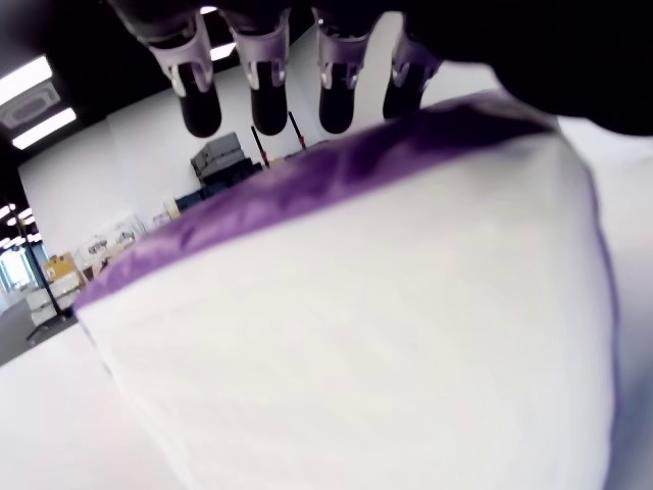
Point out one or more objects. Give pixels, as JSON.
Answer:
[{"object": "pack", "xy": [389, 336]}]

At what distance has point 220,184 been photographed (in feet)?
13.937
